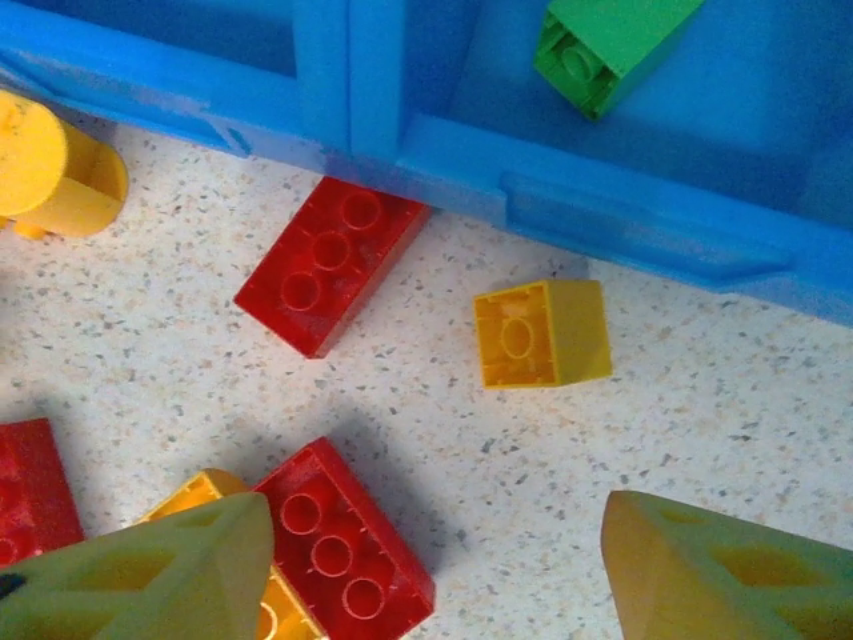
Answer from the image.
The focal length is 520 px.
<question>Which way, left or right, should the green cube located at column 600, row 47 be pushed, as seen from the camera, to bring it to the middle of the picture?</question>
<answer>left</answer>
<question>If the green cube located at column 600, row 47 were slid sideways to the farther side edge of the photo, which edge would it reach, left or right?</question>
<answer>left</answer>
